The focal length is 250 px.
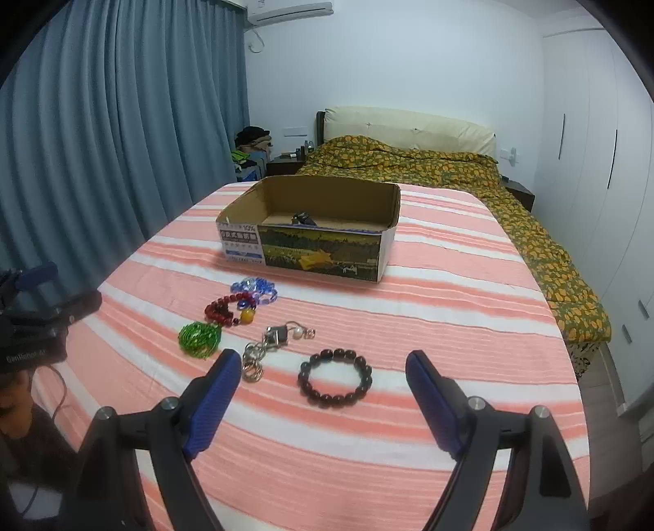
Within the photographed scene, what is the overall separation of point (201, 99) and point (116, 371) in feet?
6.436

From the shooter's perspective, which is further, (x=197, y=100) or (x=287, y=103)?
(x=287, y=103)

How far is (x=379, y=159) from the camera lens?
1.851 meters

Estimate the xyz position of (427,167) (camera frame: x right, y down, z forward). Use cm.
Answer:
(86.6, -94.6, 177.6)

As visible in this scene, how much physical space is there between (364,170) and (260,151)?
112.8 centimetres

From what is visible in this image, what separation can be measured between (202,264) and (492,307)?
0.496 m

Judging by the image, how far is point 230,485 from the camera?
0.160 meters

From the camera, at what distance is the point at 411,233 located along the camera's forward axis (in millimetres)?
478

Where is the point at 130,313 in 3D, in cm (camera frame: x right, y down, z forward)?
(-32.7, 5.3, 33.5)

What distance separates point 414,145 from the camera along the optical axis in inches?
74.58

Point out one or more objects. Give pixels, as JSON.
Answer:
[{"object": "dark bead bracelet", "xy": [334, 378]}]

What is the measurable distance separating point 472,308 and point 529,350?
11.0 centimetres

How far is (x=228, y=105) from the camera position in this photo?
1847 mm

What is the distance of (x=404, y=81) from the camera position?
1664mm

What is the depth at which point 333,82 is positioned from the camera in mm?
1843

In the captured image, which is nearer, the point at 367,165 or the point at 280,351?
the point at 280,351

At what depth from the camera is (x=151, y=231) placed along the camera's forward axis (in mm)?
1345

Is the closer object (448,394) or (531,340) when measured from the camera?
(448,394)
